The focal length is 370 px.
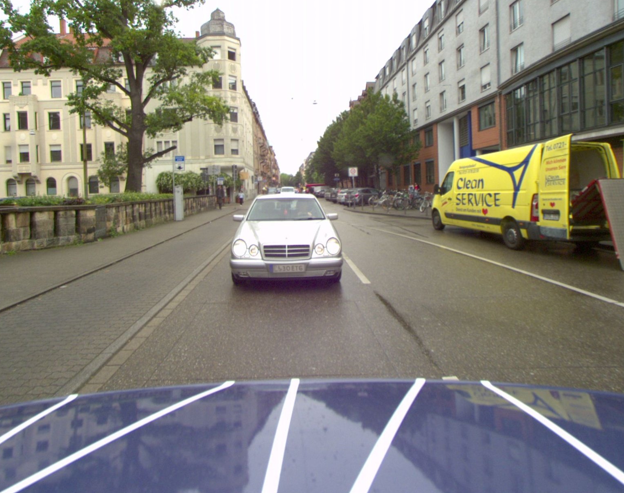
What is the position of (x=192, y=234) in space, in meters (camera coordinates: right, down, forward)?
(-4.52, -0.49, 13.84)

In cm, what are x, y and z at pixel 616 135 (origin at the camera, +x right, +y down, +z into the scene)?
(1230, -455, 1509)

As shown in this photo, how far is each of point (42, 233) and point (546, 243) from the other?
11875 mm

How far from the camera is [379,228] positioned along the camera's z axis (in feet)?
48.5

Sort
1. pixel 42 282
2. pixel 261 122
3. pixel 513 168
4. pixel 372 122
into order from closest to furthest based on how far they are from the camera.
pixel 42 282 → pixel 513 168 → pixel 372 122 → pixel 261 122

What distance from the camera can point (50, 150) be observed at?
3910 centimetres

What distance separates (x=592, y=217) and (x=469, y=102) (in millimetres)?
23620

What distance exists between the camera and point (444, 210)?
41.1 feet

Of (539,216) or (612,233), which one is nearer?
(612,233)

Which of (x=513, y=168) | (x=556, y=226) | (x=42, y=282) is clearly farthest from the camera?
(x=513, y=168)

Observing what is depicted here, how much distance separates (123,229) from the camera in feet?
41.1

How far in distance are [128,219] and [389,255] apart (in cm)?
934

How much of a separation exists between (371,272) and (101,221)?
882 centimetres

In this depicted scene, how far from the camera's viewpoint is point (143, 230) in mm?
14388

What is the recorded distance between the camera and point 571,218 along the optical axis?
783 cm

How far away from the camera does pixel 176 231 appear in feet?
46.4

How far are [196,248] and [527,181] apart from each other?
333 inches

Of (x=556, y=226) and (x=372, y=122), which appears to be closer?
(x=556, y=226)

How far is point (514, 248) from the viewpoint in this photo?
9.10 metres

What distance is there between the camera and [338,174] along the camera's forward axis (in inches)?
2305

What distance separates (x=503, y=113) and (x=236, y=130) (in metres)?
26.9

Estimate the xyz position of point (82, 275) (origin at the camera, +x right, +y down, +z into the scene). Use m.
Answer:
(-4.56, 0.55, 7.30)

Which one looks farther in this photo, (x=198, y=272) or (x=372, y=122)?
(x=372, y=122)
